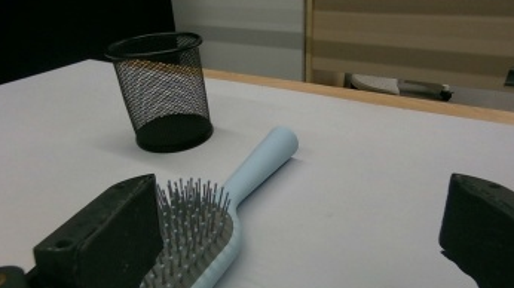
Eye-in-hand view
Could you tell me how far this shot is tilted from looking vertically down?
62°
